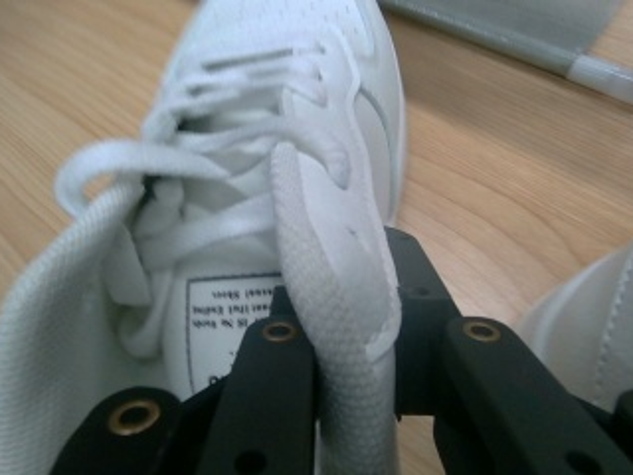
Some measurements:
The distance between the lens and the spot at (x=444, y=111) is 19.6 centimeters.
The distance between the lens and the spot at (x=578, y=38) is 19.3 centimeters.
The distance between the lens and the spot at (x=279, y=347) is 6.9 centimeters.
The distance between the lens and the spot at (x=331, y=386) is 6.9 centimeters.
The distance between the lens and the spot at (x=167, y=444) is 5.2 centimeters.
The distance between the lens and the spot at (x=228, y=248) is 9.3 centimeters.
